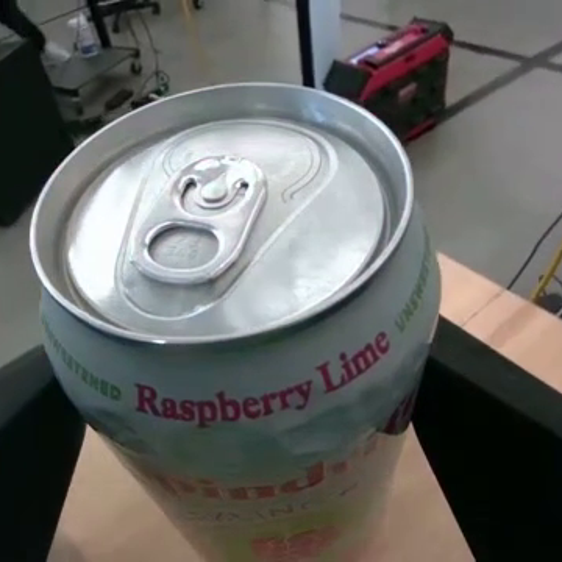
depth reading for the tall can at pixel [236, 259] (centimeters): 7.2
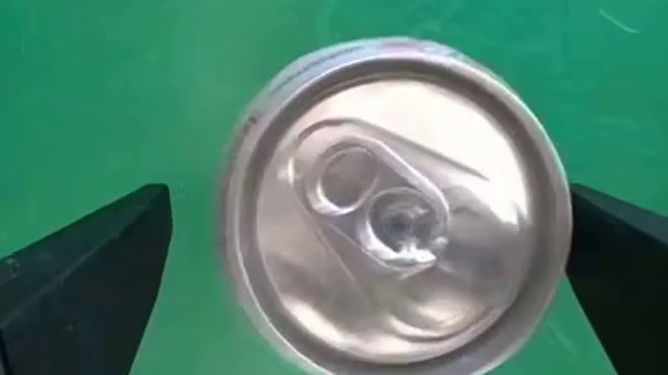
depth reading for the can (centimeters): 9.7
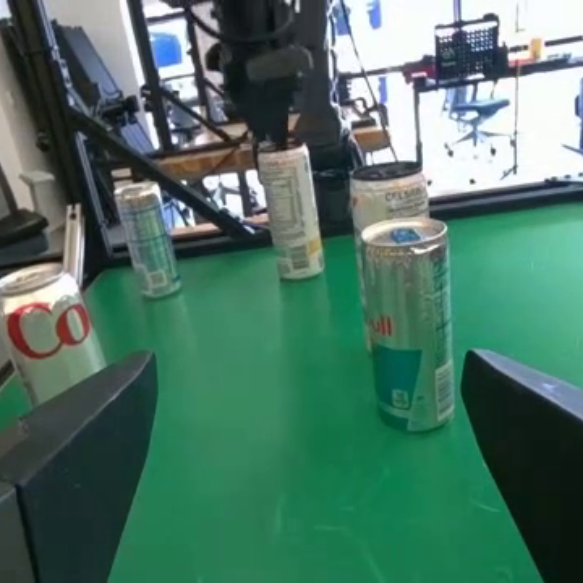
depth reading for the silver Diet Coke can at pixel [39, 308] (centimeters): 37.5
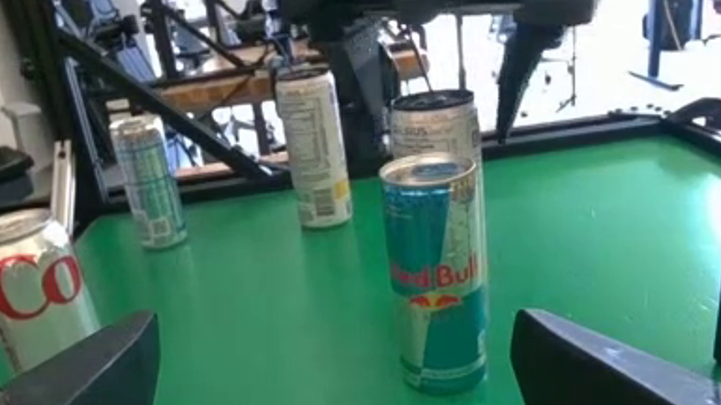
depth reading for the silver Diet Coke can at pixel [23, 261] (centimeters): 37.5
